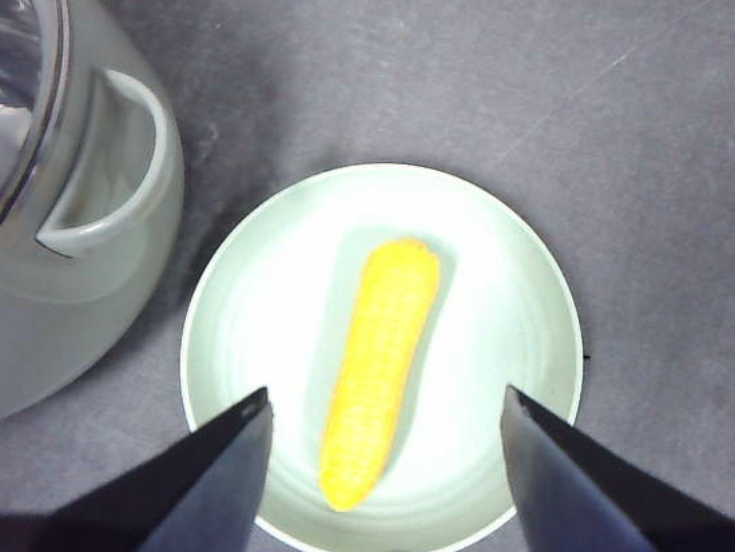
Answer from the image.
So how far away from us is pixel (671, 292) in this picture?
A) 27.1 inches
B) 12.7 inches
B)
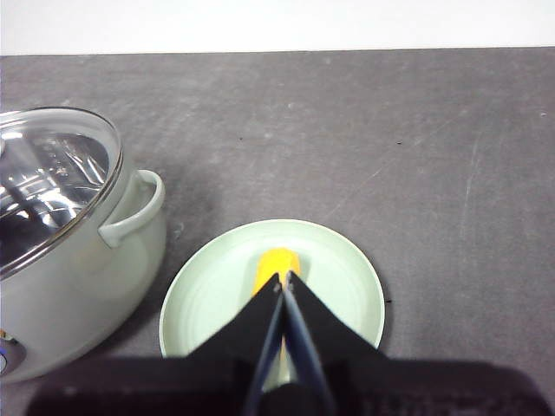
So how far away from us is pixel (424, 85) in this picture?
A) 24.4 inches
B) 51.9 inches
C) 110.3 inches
A)
